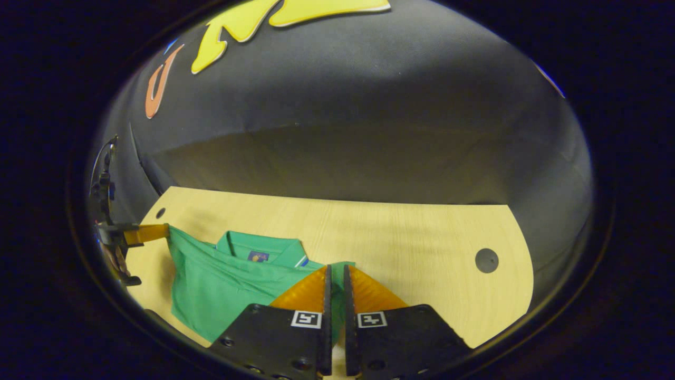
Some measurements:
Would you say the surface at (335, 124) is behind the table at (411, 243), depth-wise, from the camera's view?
No.

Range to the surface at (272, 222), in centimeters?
Estimated at 29.4 cm.

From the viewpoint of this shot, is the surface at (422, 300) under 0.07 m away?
No.

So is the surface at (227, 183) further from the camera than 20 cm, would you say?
Yes.

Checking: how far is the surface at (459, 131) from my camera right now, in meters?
Estimated at 0.155 m.

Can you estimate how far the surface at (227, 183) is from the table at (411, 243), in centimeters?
Somewhere around 41.2 cm.

